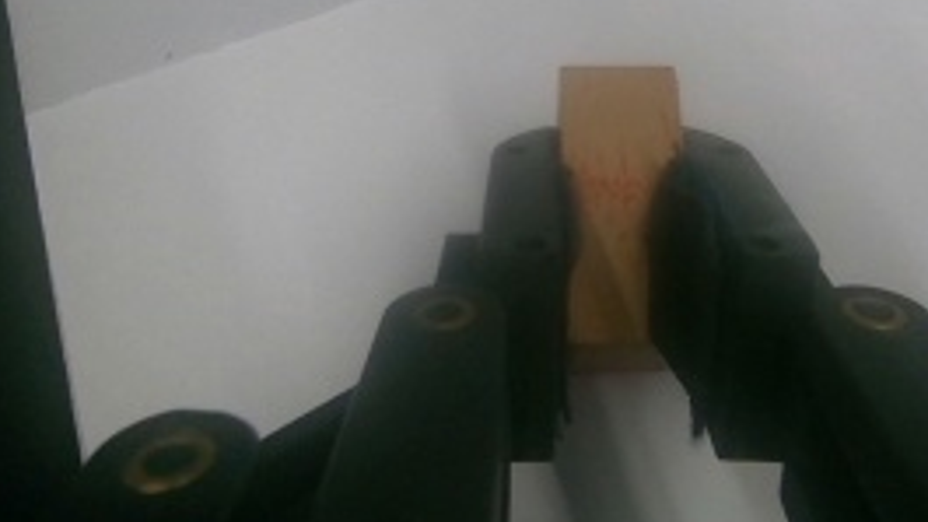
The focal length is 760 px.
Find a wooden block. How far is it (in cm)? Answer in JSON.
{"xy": [618, 99], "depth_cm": 9.8}
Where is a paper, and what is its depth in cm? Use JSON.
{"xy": [260, 180], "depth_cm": 11.3}
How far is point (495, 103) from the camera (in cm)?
12.0
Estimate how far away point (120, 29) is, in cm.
12.3
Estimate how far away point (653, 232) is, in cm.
9.2
